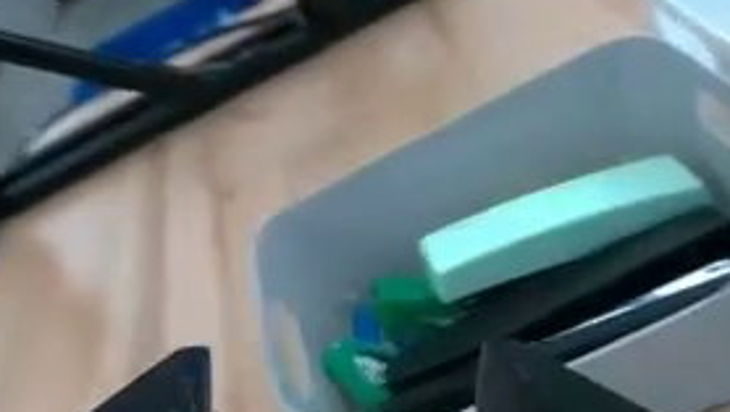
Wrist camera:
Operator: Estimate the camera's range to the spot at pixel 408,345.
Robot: 358 millimeters
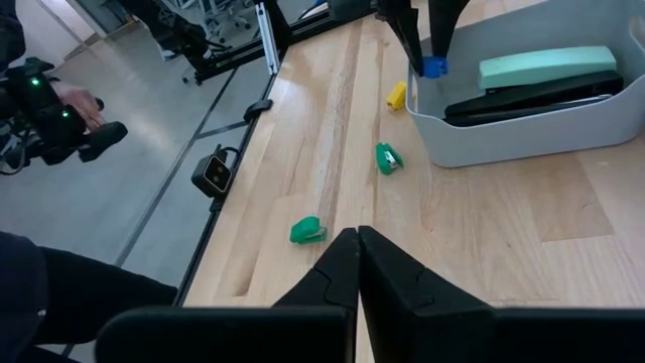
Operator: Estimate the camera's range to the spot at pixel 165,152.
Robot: 2730 millimeters
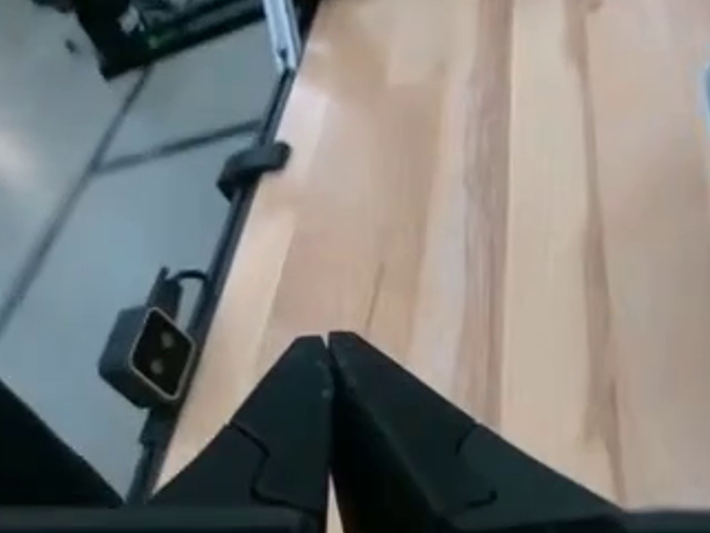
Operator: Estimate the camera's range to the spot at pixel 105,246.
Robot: 2228 millimeters
